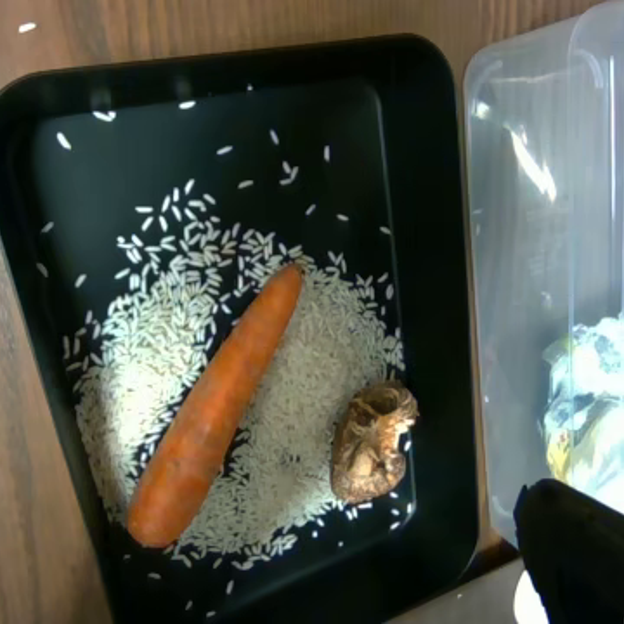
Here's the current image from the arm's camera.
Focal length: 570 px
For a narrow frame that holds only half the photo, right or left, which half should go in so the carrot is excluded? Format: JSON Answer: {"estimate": "right"}
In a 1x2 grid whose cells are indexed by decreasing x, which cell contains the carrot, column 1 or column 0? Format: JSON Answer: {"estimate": "column 1"}
